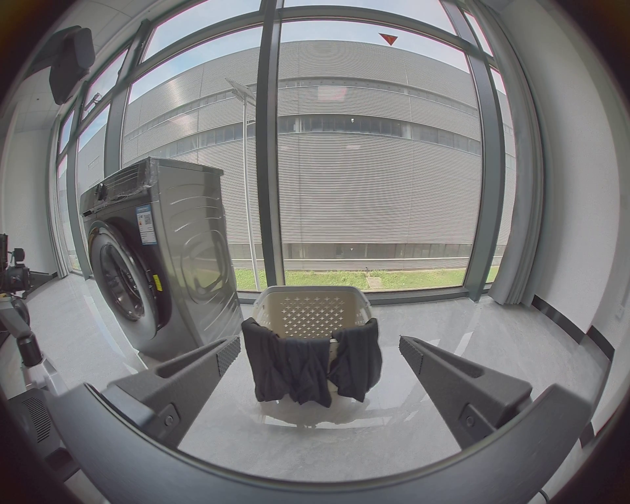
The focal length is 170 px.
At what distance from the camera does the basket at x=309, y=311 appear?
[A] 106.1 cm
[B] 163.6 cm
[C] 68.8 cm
C
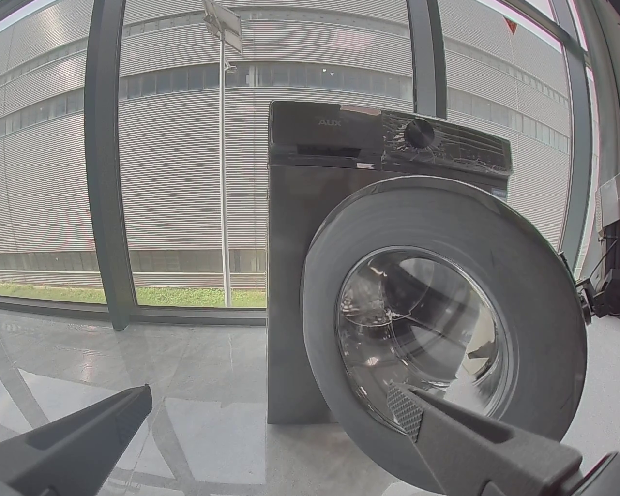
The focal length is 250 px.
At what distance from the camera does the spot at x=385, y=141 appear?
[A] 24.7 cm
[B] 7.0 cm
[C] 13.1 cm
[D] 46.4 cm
D
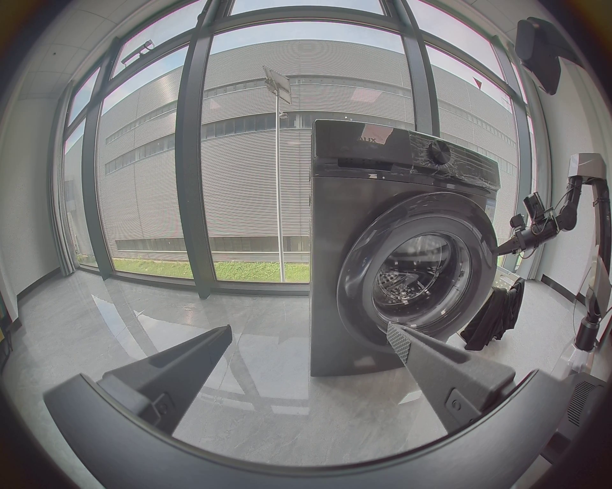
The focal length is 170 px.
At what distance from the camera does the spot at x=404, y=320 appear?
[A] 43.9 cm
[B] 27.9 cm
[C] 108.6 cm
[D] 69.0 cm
A
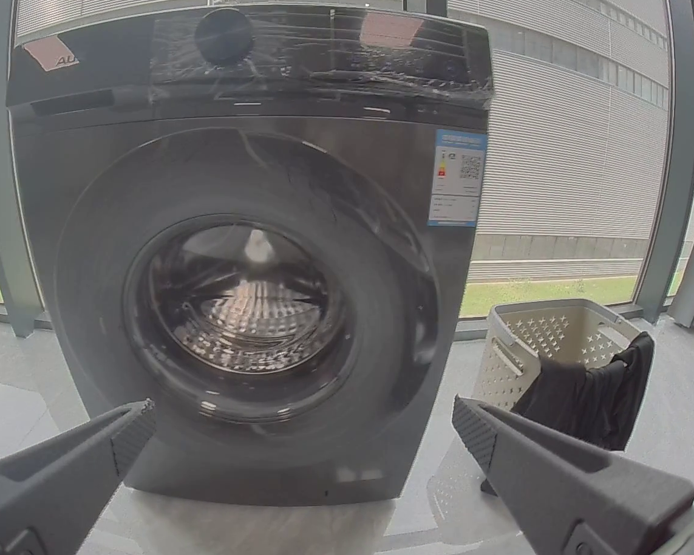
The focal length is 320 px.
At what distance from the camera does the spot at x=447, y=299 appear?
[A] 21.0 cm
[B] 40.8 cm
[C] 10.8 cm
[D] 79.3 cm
B
